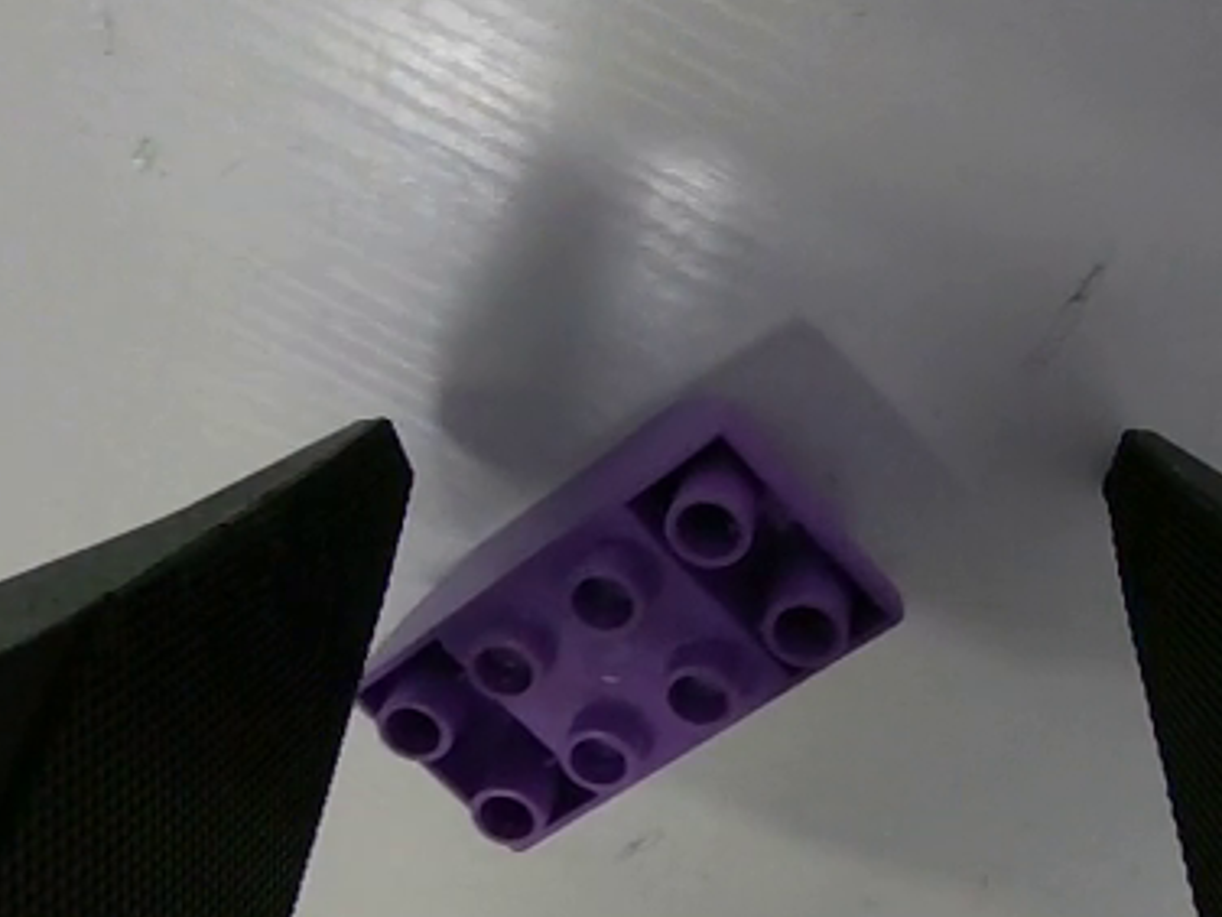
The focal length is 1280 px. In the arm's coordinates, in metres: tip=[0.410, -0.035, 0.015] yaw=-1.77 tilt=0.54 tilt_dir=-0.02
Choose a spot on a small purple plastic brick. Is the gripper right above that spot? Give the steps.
Small purple plastic brick: pixel (638, 635)
Spot straight below the gripper: (750, 448)
Gap right in the picture: about -0.011 m
Gap up in the picture: about -0.018 m
Picture right, in the arm's axes = (cos(yaw), sin(yaw)) = (cos(-1.77), sin(-1.77)) = (-0.198, -0.980)
Picture up, in the arm's axes = (-sin(yaw), cos(yaw)) = (0.980, -0.198)
Move = gap right * picture right + gap up * picture up = -0.011 * (-0.198, -0.980) + (-0.018) * (0.980, -0.198) = (-0.015, 0.014) m
New position = tip + move = (0.410, -0.035) + (-0.015, 0.014) = (0.395, -0.021) m
Length of the move = sqrt((-0.015)^2 + 0.014^2) = 0.021 m
Lined up (within 0.02 m)? 0.021 >= 0.02, so no
